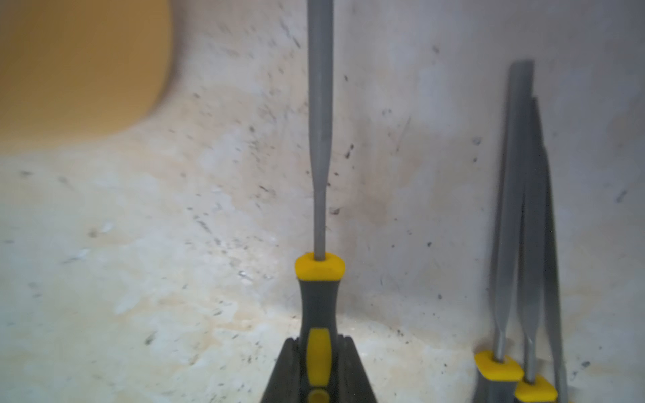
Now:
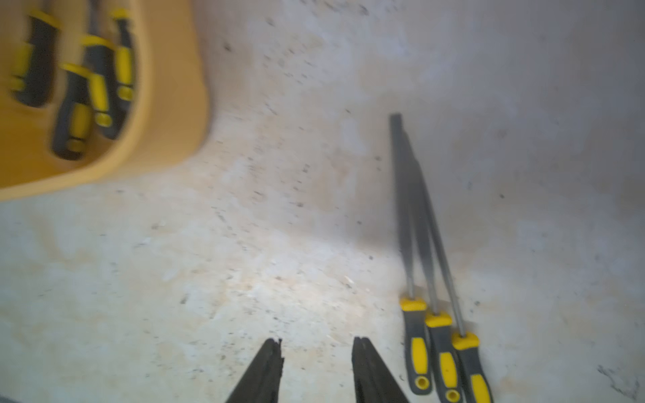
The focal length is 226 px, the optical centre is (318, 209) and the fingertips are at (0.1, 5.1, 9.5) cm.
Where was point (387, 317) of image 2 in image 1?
[451, 375]
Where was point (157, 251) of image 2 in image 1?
[101, 270]
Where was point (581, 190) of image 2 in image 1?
out of view
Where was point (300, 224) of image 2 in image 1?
[332, 242]
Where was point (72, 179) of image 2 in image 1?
out of view
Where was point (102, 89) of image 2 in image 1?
out of view
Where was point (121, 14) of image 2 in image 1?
out of view
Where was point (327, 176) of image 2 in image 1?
[385, 167]
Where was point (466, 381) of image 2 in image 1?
out of view
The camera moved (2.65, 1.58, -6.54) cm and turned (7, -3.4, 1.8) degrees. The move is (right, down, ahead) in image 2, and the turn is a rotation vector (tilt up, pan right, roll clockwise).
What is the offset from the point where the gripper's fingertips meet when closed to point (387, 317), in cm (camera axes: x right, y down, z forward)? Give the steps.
In image 1: (451, 375)
Lens distortion: small
Without the rotation = (451, 375) rotated by (-7, 3.4, -1.8) degrees = (492, 425)
Shift in y = 425 - 317 = 108 px
Pixels from centre = 425 - 209 = 216 px
Depth = (focal length × move down - pixels from centre × move ahead) / shift = (226 × 1.58 - 216 × (-6.54)) / 108 = (357.08 - (-1412.64)) / 108 = 1769.72 / 108 = 16.4 cm
Right of the camera ≈ 5.0 cm
Down from the camera ≈ 7.3 cm
Offset = (right, down, depth) - fingertips = (5.0, 7.3, 16.4) - (0.1, 5.1, 9.5) = (4.9, 2.2, 6.9) cm
Between the fingers? no
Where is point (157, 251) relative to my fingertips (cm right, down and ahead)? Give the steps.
In image 1: (101, 270)
Lens distortion: small
Without the rotation = (101, 270) rotated by (-7, 3.4, -1.8) degrees = (119, 303)
Shift in y = 303 - 251 = 52 px
Pixels from centre = 303 - 209 = 94 px
Depth = (focal length × move down - pixels from centre × move ahead) / shift = (226 × 1.58 - 94 × (-6.54)) / 52 = (357.08 - (-614.76)) / 52 = 971.84 / 52 = 18.7 cm
Right of the camera ≈ -13.3 cm
Down from the camera ≈ 3.2 cm
Offset = (right, down, depth) - fingertips = (-13.3, 3.2, 18.7) - (0.1, 5.1, 9.5) = (-13.4, -1.9, 9.2) cm
Between the fingers? no
